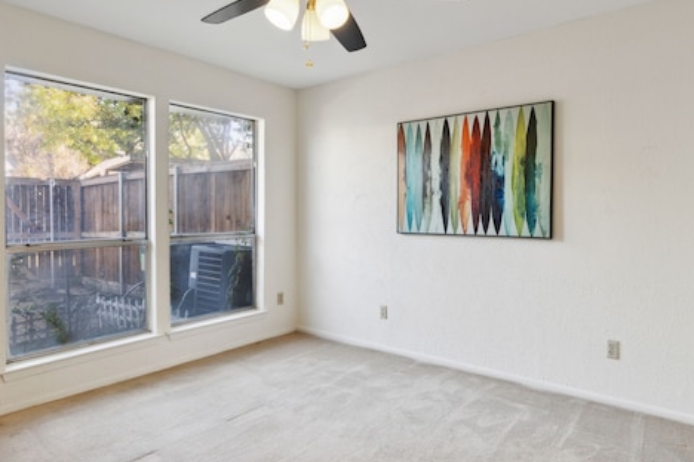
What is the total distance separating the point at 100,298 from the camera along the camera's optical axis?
3.37 meters

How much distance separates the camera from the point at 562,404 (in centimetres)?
282

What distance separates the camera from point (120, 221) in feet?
11.3

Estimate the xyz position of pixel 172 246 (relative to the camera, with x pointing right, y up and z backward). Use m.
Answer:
(-1.39, -0.12, -3.73)

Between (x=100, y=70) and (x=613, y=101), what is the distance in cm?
338

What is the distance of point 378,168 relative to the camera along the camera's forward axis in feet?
13.0

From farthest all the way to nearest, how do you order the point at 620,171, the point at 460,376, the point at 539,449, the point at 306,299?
the point at 306,299 → the point at 460,376 → the point at 620,171 → the point at 539,449

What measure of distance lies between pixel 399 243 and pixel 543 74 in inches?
66.1

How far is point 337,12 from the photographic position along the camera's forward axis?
69.3 inches

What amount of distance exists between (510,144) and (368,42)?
1249 mm

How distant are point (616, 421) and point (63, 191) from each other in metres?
3.73

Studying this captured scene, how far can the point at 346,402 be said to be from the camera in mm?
2936

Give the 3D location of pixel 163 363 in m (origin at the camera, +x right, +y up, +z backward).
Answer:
(-1.40, -1.02, -3.61)

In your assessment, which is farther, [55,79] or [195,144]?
[195,144]

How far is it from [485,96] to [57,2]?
2.81 m

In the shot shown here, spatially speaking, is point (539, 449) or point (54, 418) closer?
point (539, 449)

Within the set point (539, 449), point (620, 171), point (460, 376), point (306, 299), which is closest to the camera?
point (539, 449)

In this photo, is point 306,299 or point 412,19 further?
point 306,299

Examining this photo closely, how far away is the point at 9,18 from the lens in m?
2.78

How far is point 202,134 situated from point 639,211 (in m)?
3.32

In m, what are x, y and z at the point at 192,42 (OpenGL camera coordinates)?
(-1.12, 1.37, -3.33)

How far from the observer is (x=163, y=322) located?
11.9ft

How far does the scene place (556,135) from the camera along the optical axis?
2974mm
